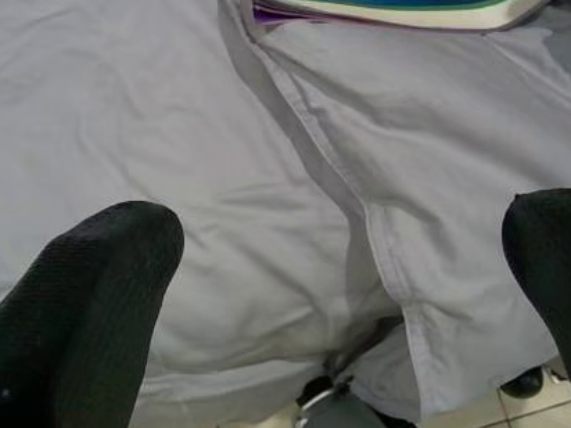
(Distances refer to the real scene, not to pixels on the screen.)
Please determine how far apart the spot at pixel (69,322) and the spot at pixel (316,101) are.
approx 264 mm
What is the distance between the camera and the spot at pixel (537,413)?
Approximately 789 mm.
camera to the spot at pixel (417,25) distance pls
Its depth is about 321 mm.
I need to know: is the spot at pixel (455,191) nearer the camera than the spot at pixel (69,322) is? Reply YES or NO.
NO
Checking: how far is the spot at pixel (420,381) from my camera right now?
Looks like 307 mm.
